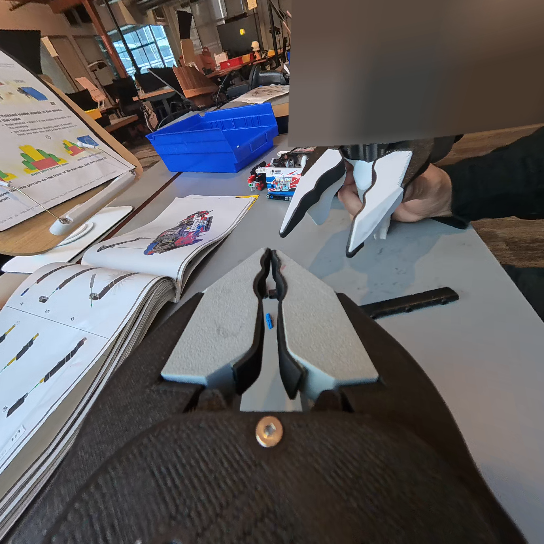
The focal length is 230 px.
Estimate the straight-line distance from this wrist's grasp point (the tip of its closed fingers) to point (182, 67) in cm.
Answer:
117.4

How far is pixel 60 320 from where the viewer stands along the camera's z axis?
242 mm

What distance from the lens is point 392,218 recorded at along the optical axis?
0.982 ft

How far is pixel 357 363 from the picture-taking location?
0.068 m

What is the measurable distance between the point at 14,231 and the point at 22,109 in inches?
9.41

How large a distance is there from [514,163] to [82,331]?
0.478 meters

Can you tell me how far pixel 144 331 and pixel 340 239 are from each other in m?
0.257

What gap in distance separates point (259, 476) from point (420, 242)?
29.7cm

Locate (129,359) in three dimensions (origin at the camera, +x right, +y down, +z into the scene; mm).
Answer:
(-43, 27, 69)

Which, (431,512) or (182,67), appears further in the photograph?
(182,67)

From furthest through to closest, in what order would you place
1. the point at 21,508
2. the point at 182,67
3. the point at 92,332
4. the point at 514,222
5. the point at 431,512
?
the point at 514,222
the point at 182,67
the point at 92,332
the point at 21,508
the point at 431,512

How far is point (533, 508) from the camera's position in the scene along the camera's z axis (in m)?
0.117

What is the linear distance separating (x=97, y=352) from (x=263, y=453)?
0.732 ft

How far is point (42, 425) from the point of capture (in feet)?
0.570

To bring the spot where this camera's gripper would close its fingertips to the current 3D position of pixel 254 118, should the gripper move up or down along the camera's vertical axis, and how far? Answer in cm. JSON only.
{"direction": "up", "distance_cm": 42.0}

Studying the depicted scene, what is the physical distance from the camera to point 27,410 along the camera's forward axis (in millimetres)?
190

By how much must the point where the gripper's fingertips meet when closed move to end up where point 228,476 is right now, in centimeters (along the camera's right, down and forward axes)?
(-0.8, 5.4, -10.9)

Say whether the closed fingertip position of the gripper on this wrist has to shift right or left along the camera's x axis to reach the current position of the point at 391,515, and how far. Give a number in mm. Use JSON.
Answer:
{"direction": "right", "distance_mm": 21}

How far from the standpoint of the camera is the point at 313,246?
0.305m

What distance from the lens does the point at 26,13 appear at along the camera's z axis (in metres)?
4.983

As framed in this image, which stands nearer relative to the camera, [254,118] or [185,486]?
[185,486]

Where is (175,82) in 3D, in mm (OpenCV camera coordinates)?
(-368, -728, 874)

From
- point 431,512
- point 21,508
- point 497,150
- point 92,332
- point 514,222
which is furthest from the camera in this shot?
point 514,222

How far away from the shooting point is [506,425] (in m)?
0.141

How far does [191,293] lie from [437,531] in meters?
0.281

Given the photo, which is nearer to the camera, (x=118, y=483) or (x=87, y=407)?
(x=118, y=483)

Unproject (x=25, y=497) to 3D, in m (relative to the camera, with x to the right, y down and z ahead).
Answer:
(-0.169, 0.155, 0.157)
